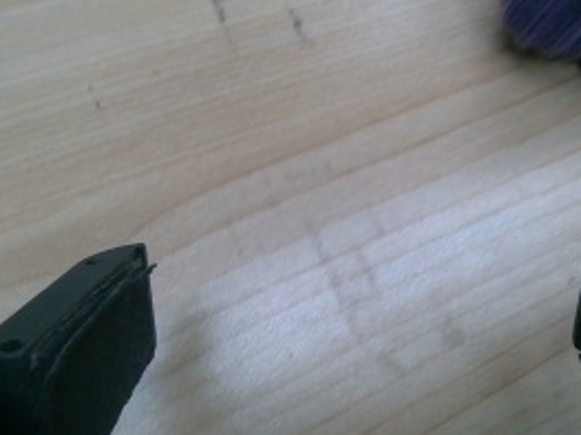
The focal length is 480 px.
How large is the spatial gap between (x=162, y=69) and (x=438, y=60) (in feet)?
0.27

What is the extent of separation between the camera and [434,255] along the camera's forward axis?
119mm

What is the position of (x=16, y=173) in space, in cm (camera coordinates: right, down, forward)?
(-7.3, -1.2, 13.0)

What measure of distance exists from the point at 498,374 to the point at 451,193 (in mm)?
47

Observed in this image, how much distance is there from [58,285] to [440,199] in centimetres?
9.2

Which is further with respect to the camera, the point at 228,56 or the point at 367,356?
the point at 228,56

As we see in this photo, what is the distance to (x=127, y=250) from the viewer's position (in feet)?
0.28

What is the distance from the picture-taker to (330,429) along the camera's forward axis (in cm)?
10.4

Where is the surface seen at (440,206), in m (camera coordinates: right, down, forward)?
(0.039, -0.003, 0.124)

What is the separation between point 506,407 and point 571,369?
0.059 ft

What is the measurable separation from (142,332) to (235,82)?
0.08 meters

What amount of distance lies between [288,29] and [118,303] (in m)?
0.10

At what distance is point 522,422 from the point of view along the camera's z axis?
104 millimetres

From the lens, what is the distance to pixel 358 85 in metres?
0.14

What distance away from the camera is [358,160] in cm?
12.9

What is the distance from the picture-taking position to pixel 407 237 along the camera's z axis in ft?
0.40

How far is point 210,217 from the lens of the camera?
12.4 centimetres

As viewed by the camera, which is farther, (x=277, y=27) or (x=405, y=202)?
(x=277, y=27)

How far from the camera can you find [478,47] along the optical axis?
0.468 feet

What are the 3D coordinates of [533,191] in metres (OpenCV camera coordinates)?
(0.065, -0.007, 0.125)

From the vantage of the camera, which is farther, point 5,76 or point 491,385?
point 5,76
